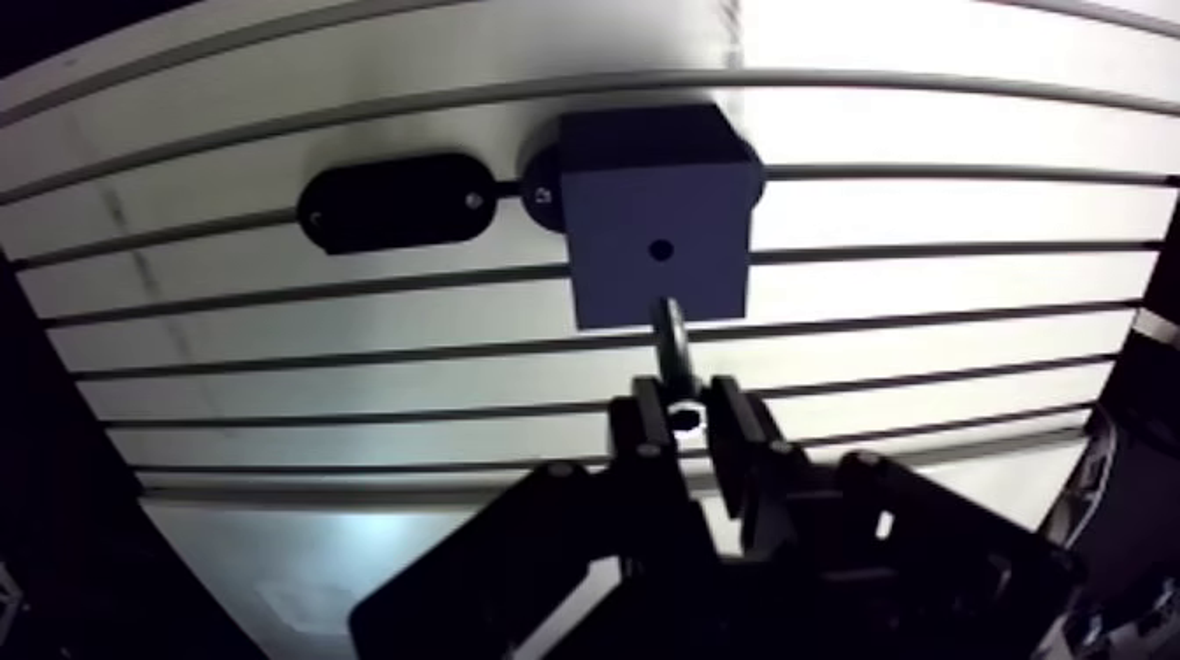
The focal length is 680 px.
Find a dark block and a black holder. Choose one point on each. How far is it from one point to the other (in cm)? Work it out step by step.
Dark block: at (659, 211), depth: about 25.6 cm
Black holder: at (395, 200), depth: about 31.4 cm
Difference in the image plane: about 11.9 cm
Depth difference = 31.4 - 25.6 = 5.8 cm
Total distance = sqrt(difference in the image plane^2 + depth difference^2) = sqrt(11.9^2 + 5.8^2) = 13.2 cm
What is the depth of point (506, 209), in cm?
33.6
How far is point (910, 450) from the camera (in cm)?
44.6
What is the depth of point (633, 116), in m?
0.289
